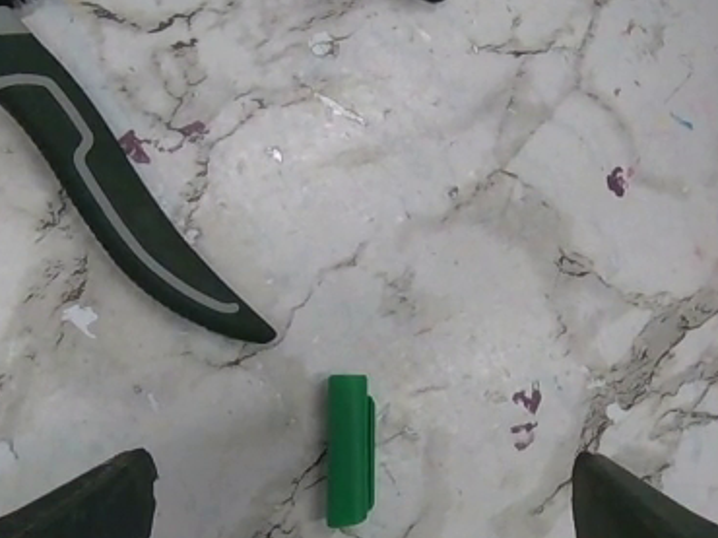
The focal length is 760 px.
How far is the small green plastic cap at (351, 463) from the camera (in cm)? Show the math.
Real size: about 4.1 cm
Opposite edges: (351, 375), (351, 525)
Apparent size = 525 - 375 = 150 px
Depth = focal length * real size / apparent size = 760 * 4.1 / 150 = 20.8 cm
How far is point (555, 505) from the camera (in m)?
0.244
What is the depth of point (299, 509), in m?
0.214
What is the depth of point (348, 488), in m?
0.208
